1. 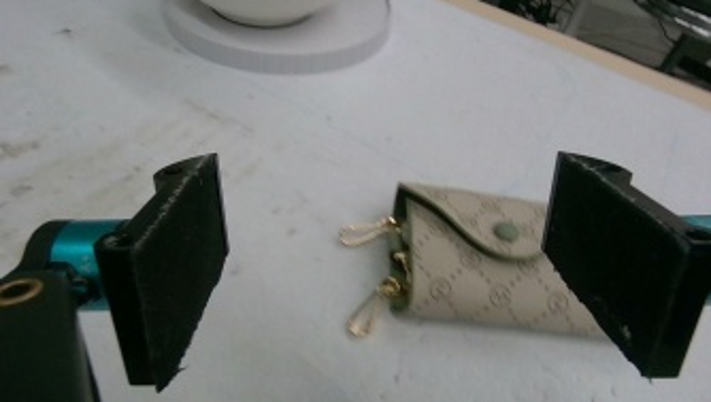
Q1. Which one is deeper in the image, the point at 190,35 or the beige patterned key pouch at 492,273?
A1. The point at 190,35.

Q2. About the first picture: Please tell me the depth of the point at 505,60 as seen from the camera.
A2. Approximately 351 mm.

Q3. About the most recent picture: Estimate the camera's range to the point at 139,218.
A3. Approximately 77 mm.

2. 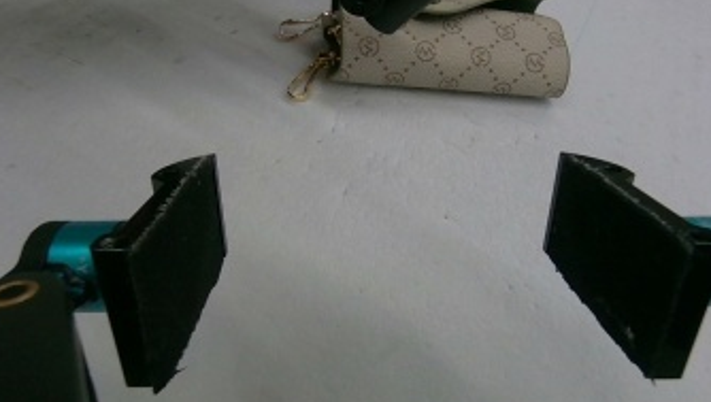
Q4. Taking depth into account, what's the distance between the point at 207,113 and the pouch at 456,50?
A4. Approximately 107 mm.

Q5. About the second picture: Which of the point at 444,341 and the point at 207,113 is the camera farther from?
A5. The point at 207,113.

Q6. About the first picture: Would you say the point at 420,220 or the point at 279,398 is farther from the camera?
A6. The point at 420,220.

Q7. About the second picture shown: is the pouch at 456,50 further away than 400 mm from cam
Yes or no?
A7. No.

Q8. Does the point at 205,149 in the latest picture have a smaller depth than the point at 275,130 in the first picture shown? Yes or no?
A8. Yes.

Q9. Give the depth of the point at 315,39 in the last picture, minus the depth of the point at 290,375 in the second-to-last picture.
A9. 57 mm.

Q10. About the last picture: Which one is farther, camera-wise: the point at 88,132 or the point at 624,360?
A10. The point at 88,132.

